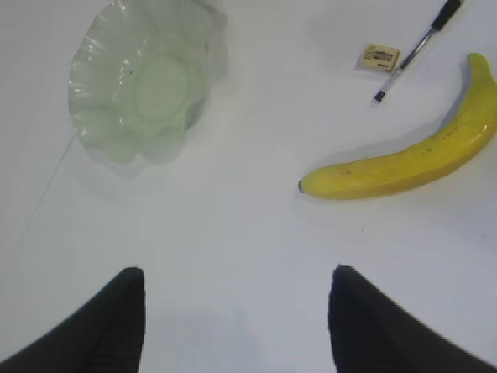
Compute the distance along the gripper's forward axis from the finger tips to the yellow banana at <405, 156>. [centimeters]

25 cm.

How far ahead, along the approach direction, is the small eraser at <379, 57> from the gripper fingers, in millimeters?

328 mm.

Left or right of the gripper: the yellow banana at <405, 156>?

Right.

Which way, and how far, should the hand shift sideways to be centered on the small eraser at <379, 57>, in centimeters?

Right by 14 cm.

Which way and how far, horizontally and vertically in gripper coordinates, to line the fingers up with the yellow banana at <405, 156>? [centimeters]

Right by 15 cm and down by 3 cm.

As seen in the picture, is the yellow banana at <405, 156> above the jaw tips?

Yes.

